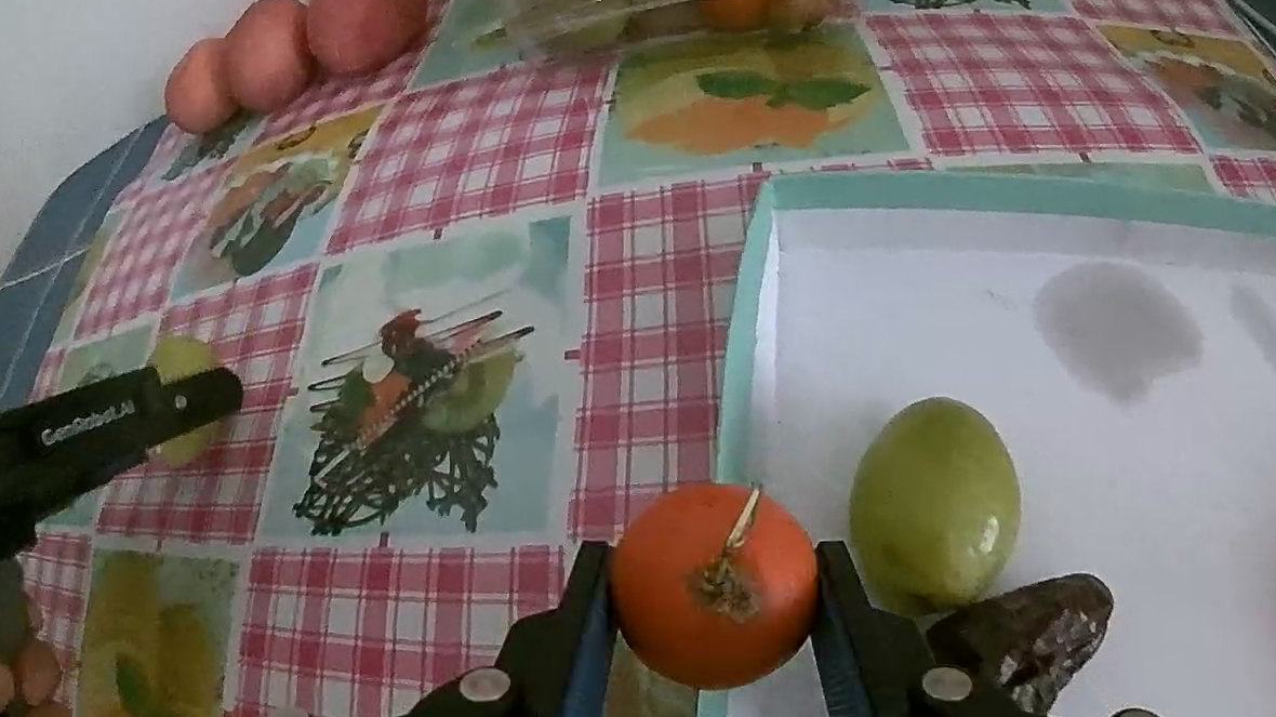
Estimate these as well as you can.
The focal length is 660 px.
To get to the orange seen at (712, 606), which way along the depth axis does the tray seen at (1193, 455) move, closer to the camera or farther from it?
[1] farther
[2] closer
2
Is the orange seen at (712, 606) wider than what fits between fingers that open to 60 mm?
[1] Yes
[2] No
2
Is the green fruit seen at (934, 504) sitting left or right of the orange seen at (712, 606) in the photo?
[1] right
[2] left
1
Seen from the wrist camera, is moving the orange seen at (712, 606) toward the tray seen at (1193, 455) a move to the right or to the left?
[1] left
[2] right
2
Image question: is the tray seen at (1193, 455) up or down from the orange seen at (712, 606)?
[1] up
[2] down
1
